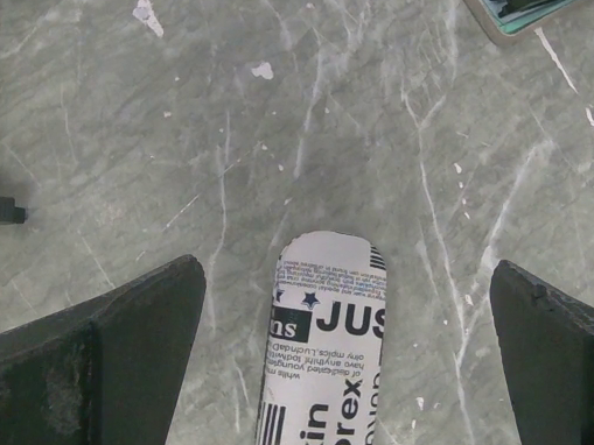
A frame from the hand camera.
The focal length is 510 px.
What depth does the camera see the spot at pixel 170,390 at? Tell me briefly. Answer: Roughly 132 mm from the viewpoint.
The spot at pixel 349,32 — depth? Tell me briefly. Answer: 319 mm from the camera.
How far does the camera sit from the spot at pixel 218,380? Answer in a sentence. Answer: That's 297 mm.
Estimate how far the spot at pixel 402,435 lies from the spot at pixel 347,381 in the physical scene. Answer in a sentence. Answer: My estimate is 63 mm.
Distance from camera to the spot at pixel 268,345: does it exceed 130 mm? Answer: Yes.
